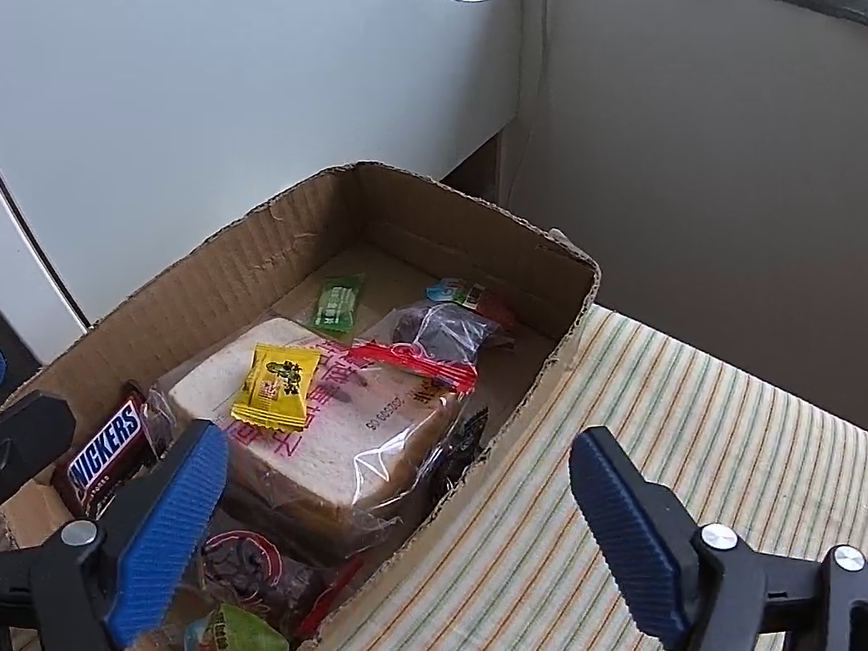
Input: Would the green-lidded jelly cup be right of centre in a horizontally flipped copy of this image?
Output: yes
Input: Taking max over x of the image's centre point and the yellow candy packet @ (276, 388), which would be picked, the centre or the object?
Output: the centre
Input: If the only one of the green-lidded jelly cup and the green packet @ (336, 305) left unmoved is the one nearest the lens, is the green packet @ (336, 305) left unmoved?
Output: no
